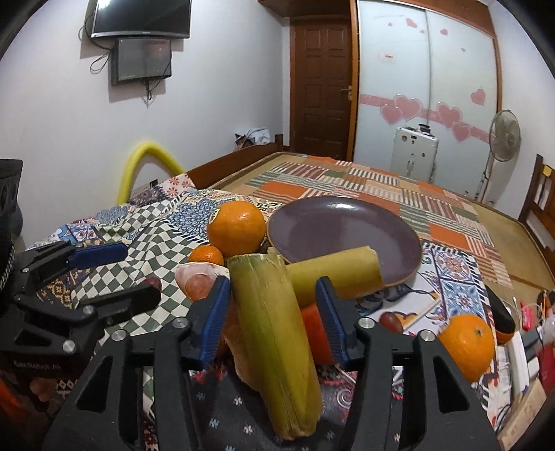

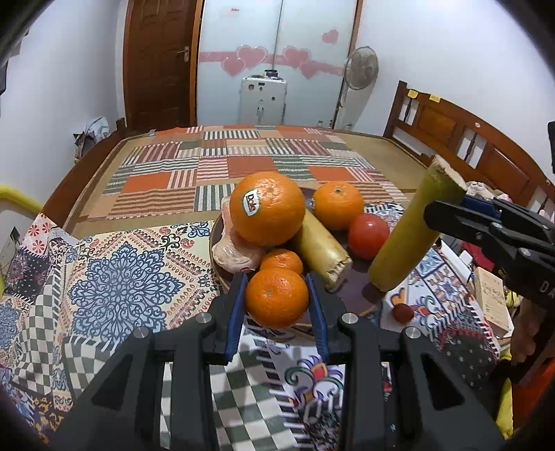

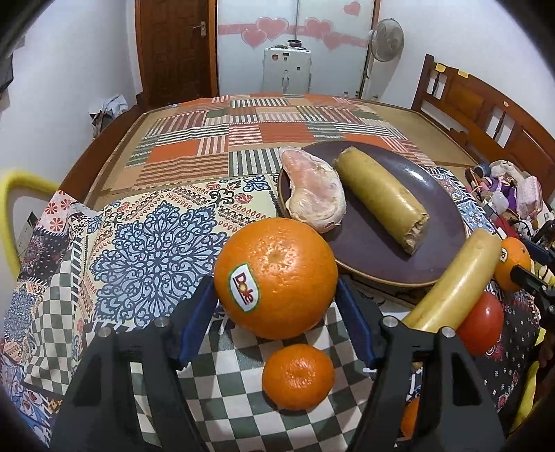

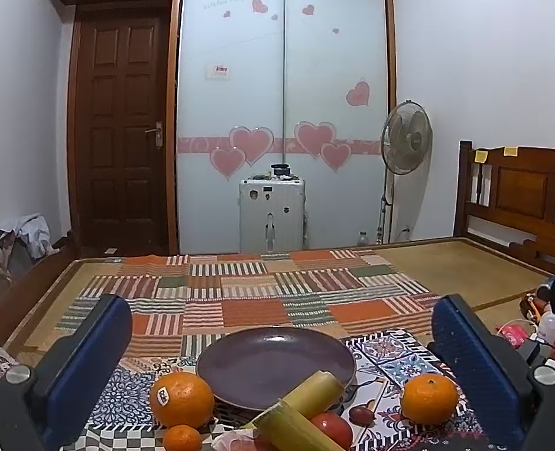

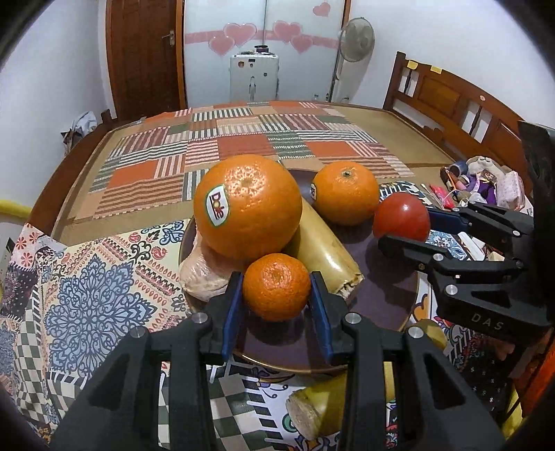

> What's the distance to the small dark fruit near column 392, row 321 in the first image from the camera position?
about 14.6 cm
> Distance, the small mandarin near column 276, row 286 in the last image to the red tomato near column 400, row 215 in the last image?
about 9.7 cm
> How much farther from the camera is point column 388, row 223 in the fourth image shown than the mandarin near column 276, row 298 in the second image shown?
226.1 cm
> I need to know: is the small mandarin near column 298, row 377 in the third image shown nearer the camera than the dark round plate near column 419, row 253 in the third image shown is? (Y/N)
Y
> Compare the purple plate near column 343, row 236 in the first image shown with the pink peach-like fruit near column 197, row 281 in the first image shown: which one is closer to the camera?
the pink peach-like fruit
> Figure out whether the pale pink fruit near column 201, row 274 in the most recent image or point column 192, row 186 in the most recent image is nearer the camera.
the pale pink fruit near column 201, row 274 in the most recent image
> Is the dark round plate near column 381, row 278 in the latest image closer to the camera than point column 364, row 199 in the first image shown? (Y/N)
Y
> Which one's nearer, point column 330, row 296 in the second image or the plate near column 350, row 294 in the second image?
point column 330, row 296 in the second image
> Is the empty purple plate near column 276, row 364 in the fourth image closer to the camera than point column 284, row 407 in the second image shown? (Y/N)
N
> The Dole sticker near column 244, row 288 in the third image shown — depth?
about 9.0 cm
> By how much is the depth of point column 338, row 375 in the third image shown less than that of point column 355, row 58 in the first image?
126.4 cm
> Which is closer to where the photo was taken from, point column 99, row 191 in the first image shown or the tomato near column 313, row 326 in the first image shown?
the tomato near column 313, row 326 in the first image shown
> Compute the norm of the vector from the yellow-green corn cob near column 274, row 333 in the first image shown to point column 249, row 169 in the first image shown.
about 105.1 cm
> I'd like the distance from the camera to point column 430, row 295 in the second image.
about 19.8 cm
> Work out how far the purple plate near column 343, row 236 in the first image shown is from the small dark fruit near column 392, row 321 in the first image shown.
about 13.6 cm
